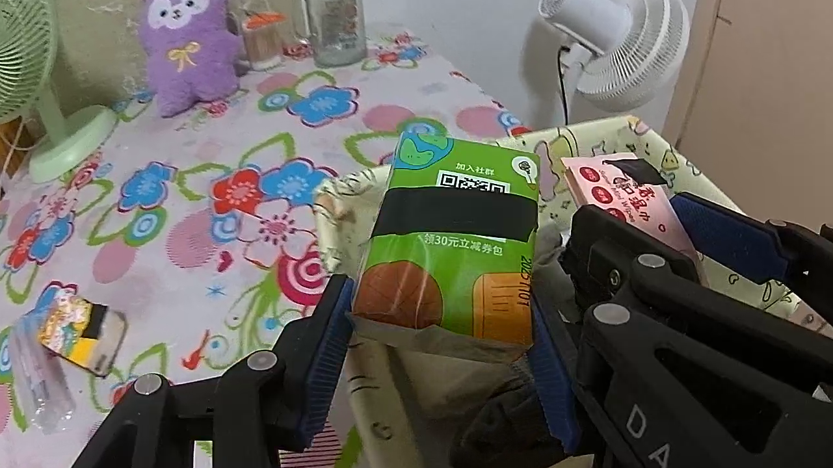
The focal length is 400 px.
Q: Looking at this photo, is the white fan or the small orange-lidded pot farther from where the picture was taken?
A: the white fan
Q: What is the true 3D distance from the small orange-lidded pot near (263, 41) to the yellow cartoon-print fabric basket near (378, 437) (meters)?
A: 0.543 metres
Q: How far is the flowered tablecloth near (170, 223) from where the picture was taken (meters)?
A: 0.297 metres
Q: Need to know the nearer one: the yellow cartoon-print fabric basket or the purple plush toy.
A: the yellow cartoon-print fabric basket
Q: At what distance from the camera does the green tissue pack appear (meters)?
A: 0.112 metres
